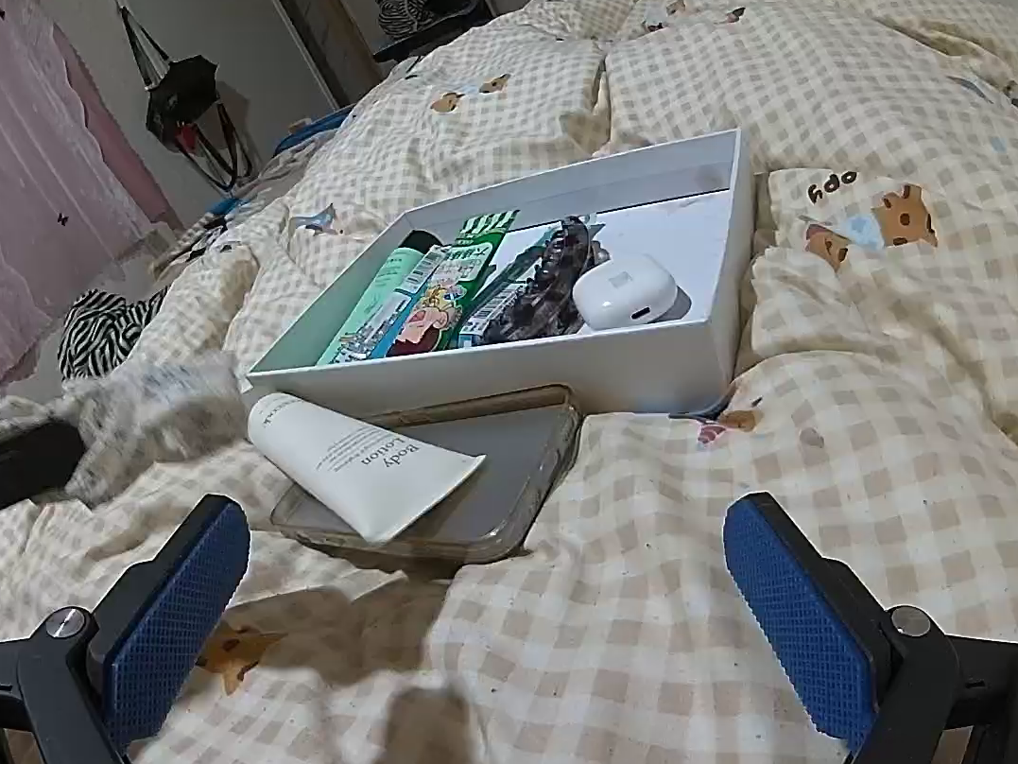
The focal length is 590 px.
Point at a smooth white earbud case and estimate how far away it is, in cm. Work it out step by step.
Location: (625, 290)
Opposite edges: (573, 299), (677, 285)
Span in pixels = sqrt((677 - 573)^2 + (299 - 285)^2) = 105 px
True span: about 4.7 cm
Distance = focal length * true span / span in pixels = 590 * 4.7 / 105 = 26.4 cm
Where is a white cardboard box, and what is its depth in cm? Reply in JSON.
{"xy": [738, 252], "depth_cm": 22.4}
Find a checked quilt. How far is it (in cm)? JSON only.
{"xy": [904, 442], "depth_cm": 12.4}
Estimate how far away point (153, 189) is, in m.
1.714
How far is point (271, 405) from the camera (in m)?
0.271
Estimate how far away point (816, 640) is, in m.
0.068
